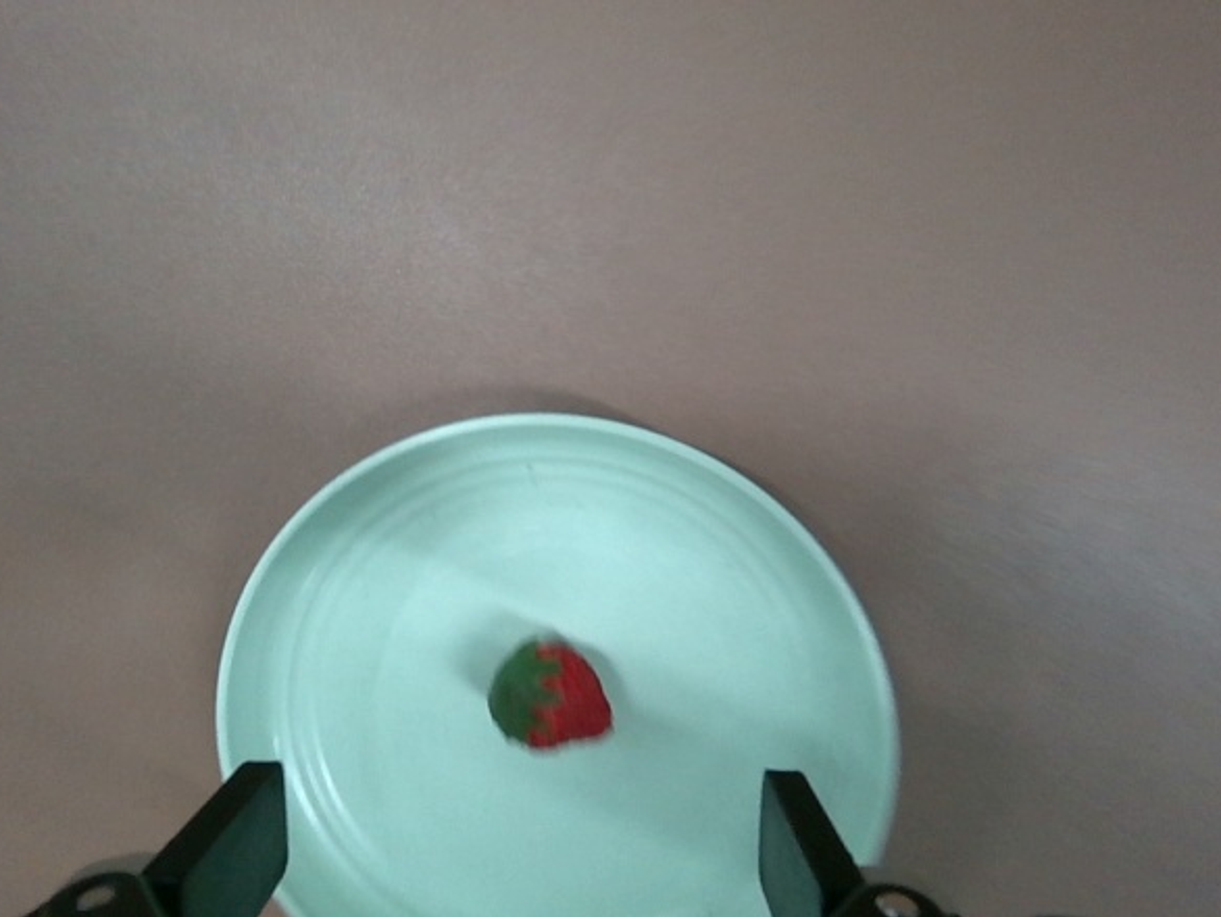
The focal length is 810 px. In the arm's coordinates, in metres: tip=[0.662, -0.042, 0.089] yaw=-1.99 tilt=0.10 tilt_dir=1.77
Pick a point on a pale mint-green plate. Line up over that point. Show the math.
Pale mint-green plate: at (469, 865)
Spot straight below the gripper: (558, 696)
Error right in the image ≈ -0.033 m
Error up in the image ≈ -0.067 m
Image right, in the arm's axes = (cos(yaw), sin(yaw)) = (cos(-1.99), sin(-1.99)) = (-0.407, -0.913)
Image up, in the arm's axes = (-sin(yaw), cos(yaw)) = (0.913, -0.407)
Move = error right × image right + error up × image up = -0.033 × (-0.407, -0.913) + (-0.067) × (0.913, -0.407) = (-0.048, 0.057) m
Goal = tip + move = (0.662, -0.042) + (-0.048, 0.057) = (0.614, 0.015) m
Length of the move = √((-0.048)² + 0.057²) = 0.075 m
Lined up to begin with (within 0.02 m)? 0.075 ≥ 0.02, so no
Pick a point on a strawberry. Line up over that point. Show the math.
Strawberry: at (549, 699)
Spot straight below the gripper: (558, 696)
Error right in the image ≈ -0.003 m
Error up in the image ≈ 0.000 m
Image right, in the arm's axes = (cos(yaw), sin(yaw)) = (cos(-1.99), sin(-1.99)) = (-0.407, -0.913)
Image up, in the arm's axes = (-sin(yaw), cos(yaw)) = (0.913, -0.407)
Move = error right × image right + error up × image up = -0.003 × (-0.407, -0.913) + 0.000 × (0.913, -0.407) = (0.001, 0.003) m
Goal = tip + move = (0.662, -0.042) + (0.001, 0.003) = (0.663, -0.039) m
Length of the move = √(0.001² + 0.003²) = 0.003 m
Lined up to begin with (within 0.02 m)? 0.003 < 0.02, so yes
